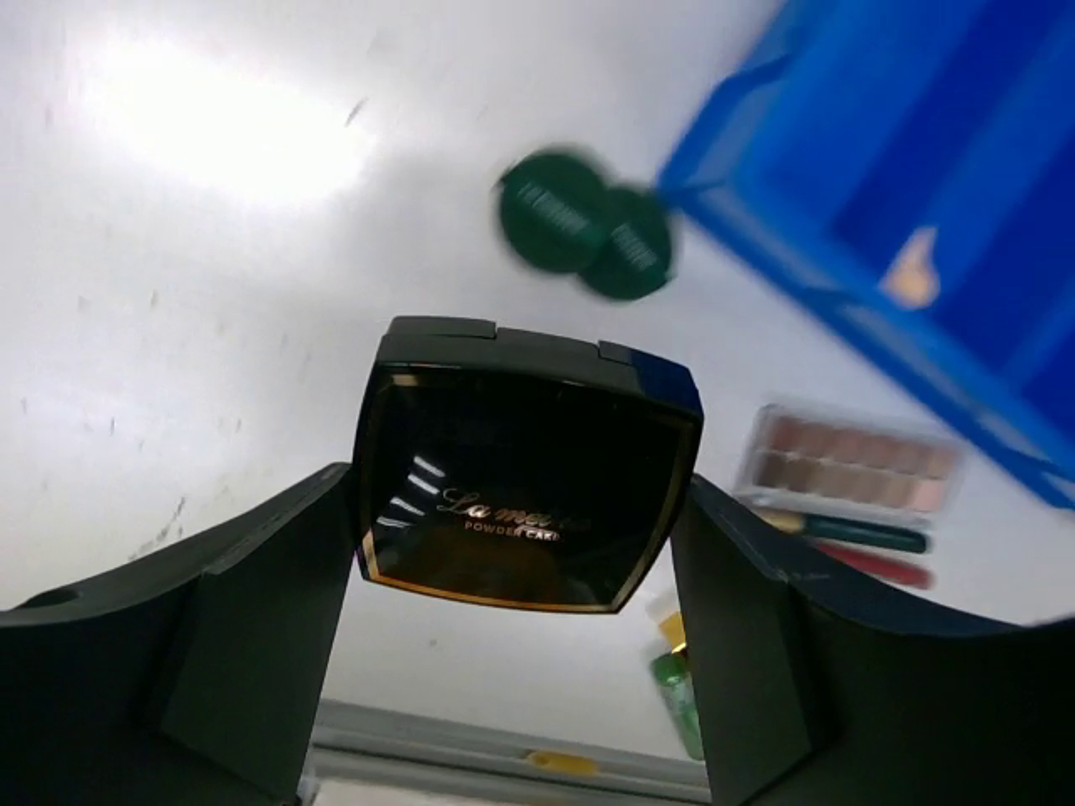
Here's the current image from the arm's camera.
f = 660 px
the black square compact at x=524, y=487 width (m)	0.06
